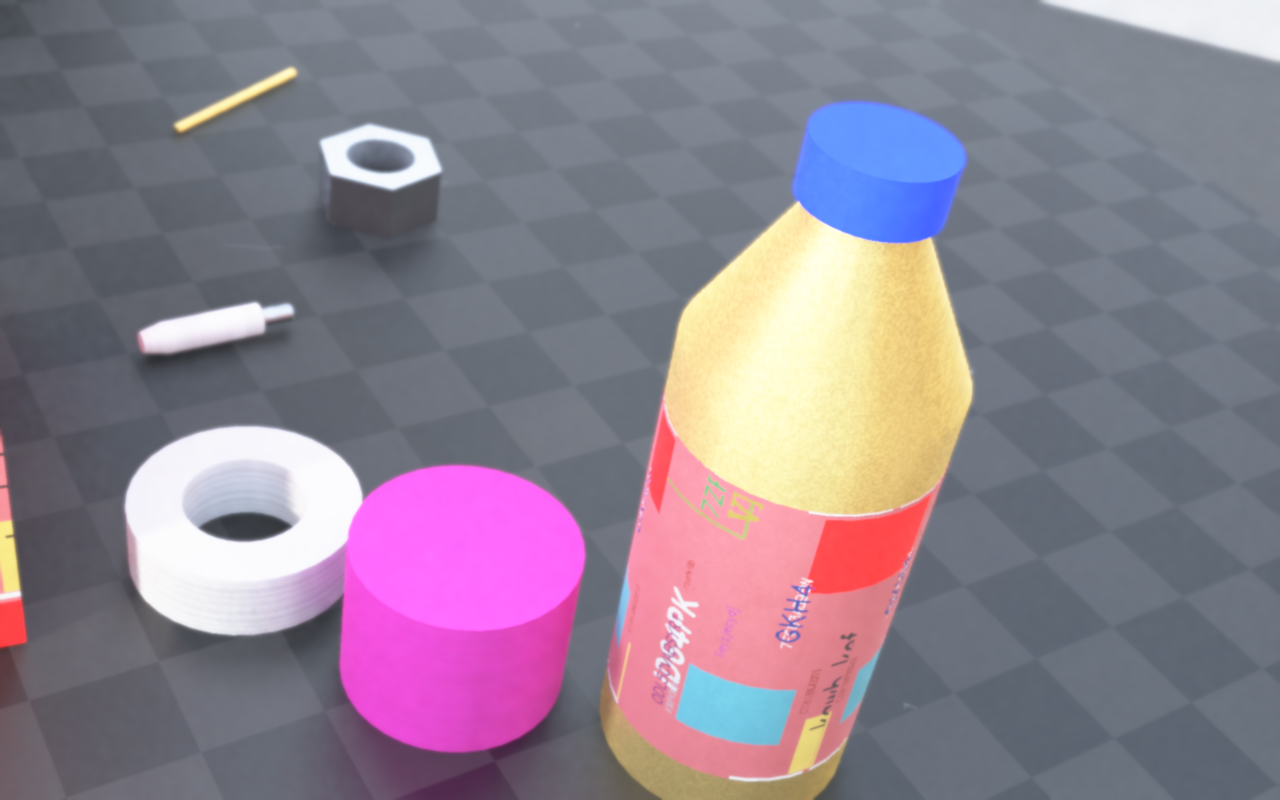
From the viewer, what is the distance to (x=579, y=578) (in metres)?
0.363

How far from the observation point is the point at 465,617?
34.7 centimetres

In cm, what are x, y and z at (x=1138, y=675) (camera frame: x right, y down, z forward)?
(13.8, 7.6, 42.7)

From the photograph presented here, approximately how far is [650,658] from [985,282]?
283 millimetres

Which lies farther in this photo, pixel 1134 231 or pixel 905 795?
pixel 1134 231

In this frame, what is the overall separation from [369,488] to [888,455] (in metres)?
0.186

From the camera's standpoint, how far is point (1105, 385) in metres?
0.538

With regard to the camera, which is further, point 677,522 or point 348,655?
point 348,655

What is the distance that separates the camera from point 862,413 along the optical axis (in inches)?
11.66

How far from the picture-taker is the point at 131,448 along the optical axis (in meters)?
0.435

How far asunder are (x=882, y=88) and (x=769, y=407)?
0.437 metres

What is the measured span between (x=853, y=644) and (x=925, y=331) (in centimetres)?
7.7

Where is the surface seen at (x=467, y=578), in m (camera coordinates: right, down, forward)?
(-0.040, 0.041, 0.356)

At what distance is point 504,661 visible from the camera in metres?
0.354

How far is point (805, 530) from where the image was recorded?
309mm

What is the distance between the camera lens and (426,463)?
450 mm

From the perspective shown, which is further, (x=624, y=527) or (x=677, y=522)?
(x=624, y=527)
